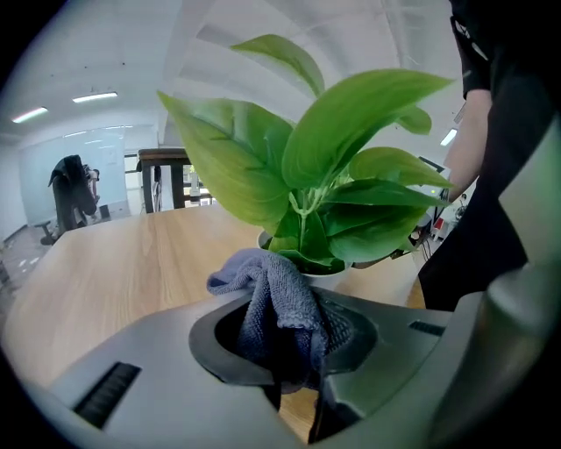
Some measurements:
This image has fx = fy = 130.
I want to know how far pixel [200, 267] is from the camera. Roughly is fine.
Somewhere near 22 centimeters.
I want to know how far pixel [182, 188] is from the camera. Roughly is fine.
Somewhere near 56 centimeters.
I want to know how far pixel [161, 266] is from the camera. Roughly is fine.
Somewhere near 20 centimeters.
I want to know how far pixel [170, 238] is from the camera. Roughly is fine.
Somewhere near 28 centimeters.
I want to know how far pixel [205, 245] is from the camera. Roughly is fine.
Somewhere near 28 centimeters.
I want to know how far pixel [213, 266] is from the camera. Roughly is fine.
Somewhere near 23 centimeters.
